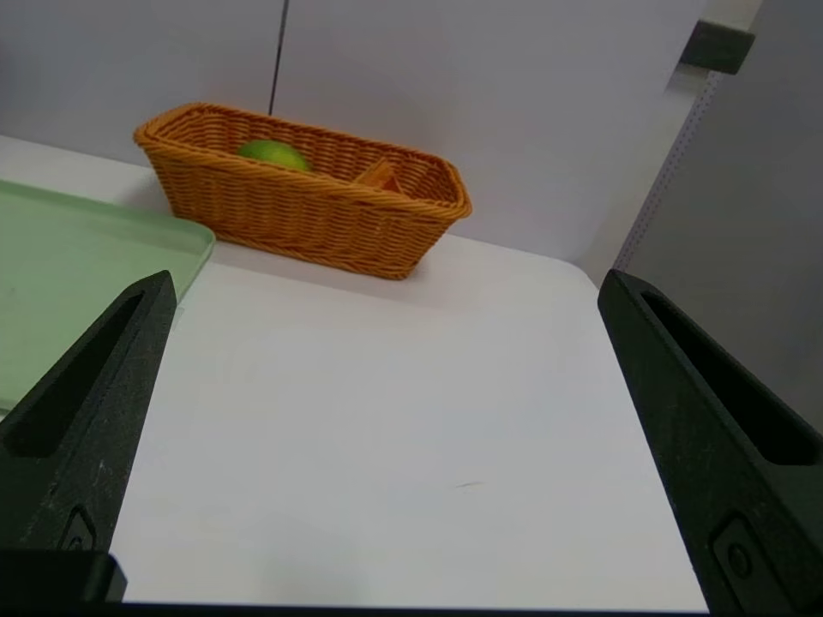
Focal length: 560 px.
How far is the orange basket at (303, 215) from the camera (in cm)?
46.0
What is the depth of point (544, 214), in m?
0.65
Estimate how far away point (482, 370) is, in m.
0.41
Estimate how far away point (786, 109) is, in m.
0.79
